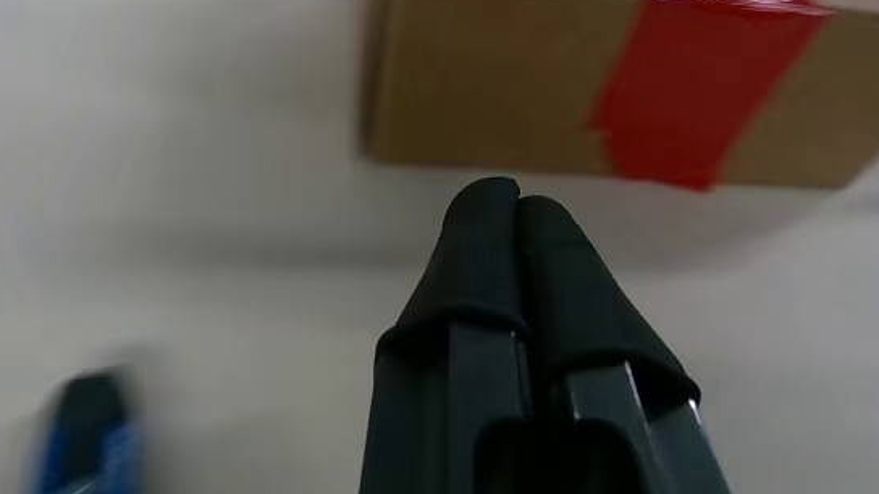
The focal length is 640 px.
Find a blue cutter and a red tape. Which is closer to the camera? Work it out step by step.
Blue cutter: at (83, 485), depth: about 10.3 cm
Red tape: at (700, 41), depth: about 14.3 cm
Depths: 10.3 < 14.3
Answer: blue cutter
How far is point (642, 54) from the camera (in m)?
0.145
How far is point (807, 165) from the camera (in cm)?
18.1
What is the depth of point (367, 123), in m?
0.164
